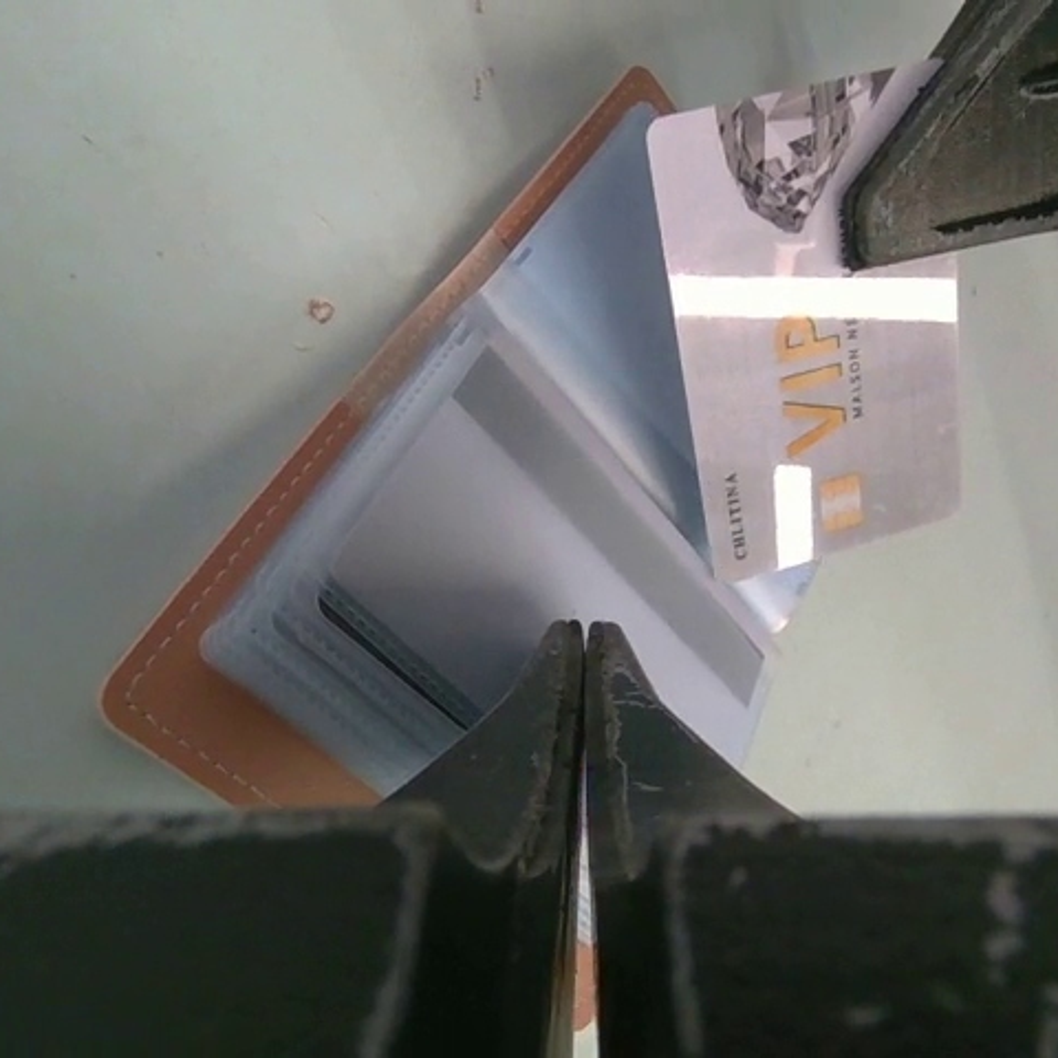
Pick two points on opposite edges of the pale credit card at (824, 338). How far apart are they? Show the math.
True span: about 8.4 cm
Edge pixels: (787, 92), (856, 543)
Span in pixels = sqrt((856 - 787)^2 + (543 - 92)^2) = 456 px
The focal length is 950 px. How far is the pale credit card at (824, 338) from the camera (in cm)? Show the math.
Depth = focal length * true span / span in pixels = 950 * 8.4 / 456 = 17.5 cm
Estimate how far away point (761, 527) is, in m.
0.181
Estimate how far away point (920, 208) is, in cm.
15.8
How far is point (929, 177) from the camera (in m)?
0.156
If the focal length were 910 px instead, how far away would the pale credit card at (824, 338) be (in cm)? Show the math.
Depth = focal length * true span / span in pixels = 910 * 8.4 / 456 = 16.8 cm
